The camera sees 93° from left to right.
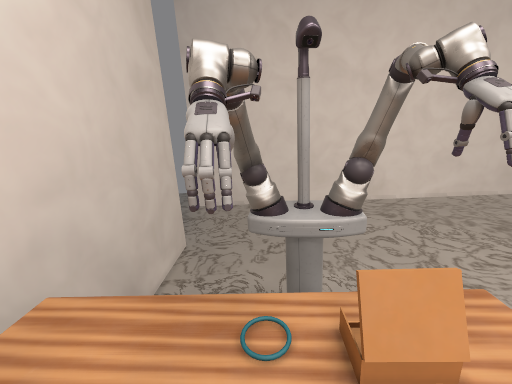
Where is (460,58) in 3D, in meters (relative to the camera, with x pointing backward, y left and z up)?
(-0.498, -0.420, 0.274)

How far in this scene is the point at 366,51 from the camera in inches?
122.71

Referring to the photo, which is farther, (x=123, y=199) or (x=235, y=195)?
(x=235, y=195)

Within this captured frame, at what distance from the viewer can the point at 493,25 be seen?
298.4cm

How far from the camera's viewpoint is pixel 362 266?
6.589 feet

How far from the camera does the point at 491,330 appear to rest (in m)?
0.506

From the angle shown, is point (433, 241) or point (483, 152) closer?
point (433, 241)

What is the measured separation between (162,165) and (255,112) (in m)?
1.774

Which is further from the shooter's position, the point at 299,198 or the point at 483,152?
the point at 483,152

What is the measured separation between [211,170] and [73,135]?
1150 millimetres

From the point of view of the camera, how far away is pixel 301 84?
937 mm

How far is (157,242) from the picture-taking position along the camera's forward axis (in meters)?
1.901

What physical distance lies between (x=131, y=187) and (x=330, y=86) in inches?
111.11

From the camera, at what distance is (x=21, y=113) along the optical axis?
886 mm

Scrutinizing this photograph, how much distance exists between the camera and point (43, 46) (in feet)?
3.234

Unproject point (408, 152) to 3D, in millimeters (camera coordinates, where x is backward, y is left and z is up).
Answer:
(-3436, -2160, 560)

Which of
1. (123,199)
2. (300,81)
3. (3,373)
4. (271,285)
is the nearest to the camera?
(3,373)

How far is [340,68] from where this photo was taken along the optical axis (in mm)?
3182

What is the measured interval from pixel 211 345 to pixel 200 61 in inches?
21.72

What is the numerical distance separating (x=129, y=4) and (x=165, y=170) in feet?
3.870

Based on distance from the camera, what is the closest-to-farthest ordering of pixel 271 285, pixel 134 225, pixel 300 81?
pixel 300 81
pixel 134 225
pixel 271 285

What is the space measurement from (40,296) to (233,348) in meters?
0.893

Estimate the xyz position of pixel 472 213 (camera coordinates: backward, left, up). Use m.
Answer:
(-2.932, -2.617, -0.260)
